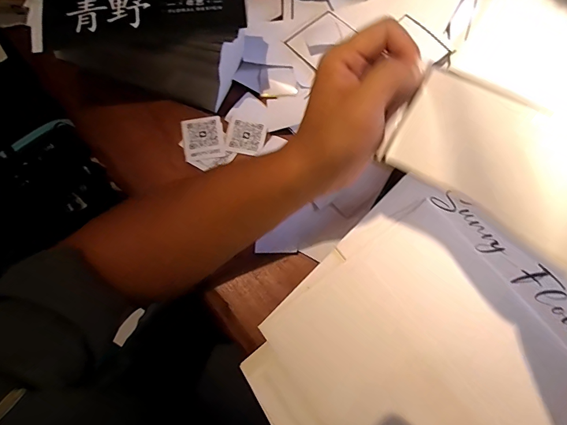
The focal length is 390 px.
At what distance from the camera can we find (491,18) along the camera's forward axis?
1.502ft

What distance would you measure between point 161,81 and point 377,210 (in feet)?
0.895

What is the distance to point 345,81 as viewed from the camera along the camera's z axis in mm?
269

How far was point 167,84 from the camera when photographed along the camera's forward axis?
431mm

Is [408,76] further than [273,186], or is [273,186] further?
[273,186]

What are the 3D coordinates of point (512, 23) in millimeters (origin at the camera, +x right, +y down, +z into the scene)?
(270, -222, 455)

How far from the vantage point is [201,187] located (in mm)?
335

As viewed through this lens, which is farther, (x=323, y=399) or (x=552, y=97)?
(x=552, y=97)

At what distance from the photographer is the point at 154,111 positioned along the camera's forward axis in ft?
1.503

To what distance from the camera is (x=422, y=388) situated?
1.056 ft

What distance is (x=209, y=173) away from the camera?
13.31 inches

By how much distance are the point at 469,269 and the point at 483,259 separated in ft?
0.064

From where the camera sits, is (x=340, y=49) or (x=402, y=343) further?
(x=402, y=343)

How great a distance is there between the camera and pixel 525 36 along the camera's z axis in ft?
1.484

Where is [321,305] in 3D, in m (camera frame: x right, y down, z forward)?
(0.035, 0.085, 0.354)

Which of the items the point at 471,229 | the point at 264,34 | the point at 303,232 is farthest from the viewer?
the point at 264,34

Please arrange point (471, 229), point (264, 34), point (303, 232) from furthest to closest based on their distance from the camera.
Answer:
point (264, 34)
point (303, 232)
point (471, 229)

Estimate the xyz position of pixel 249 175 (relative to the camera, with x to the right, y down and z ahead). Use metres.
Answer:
(-0.028, -0.030, 0.317)

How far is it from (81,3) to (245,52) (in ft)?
0.574

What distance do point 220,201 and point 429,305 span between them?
20.4 cm

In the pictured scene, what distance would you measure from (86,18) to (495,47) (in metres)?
0.453

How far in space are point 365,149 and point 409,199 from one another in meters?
0.116

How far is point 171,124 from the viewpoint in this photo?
1.488 feet
